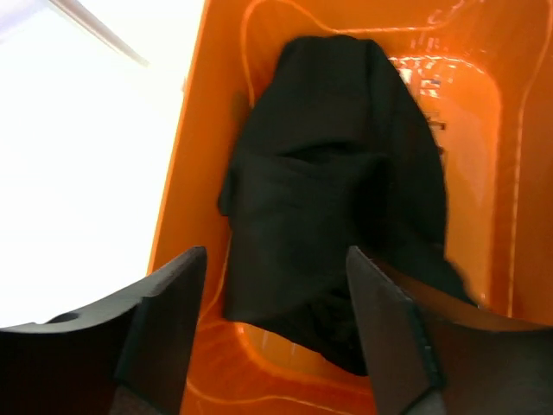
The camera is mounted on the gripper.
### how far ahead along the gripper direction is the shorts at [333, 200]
0.080 metres along the approach axis.

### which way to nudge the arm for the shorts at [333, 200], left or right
It's right for the shorts at [333, 200].

